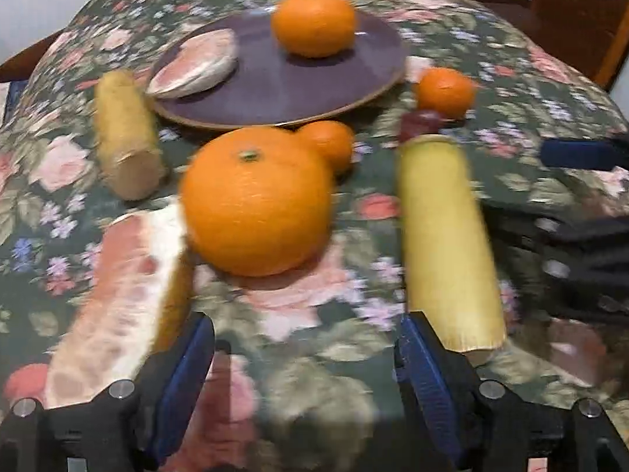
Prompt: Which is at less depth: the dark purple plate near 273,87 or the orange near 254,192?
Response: The orange.

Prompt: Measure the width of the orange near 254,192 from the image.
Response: Approximately 6.2 centimeters.

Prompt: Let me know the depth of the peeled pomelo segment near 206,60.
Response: Approximately 22.6 centimeters.

